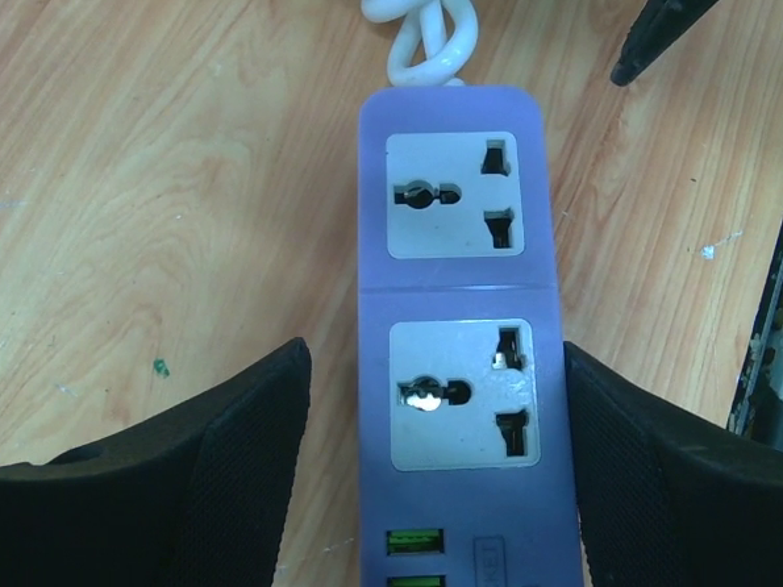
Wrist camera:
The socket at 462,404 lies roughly 1 in from the fingertips.
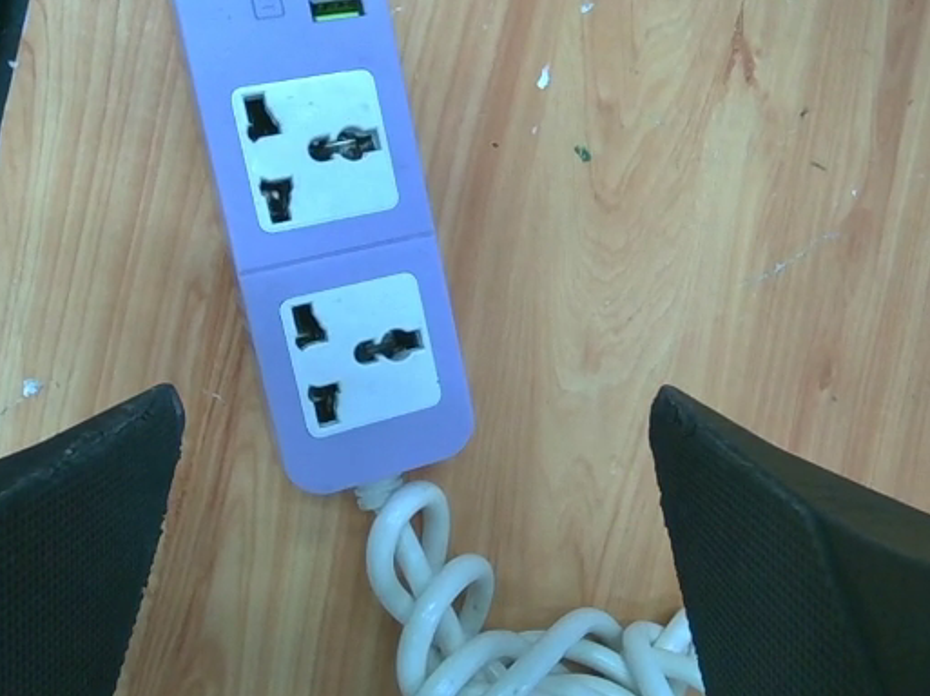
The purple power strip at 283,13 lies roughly 4 in from the fingertips.
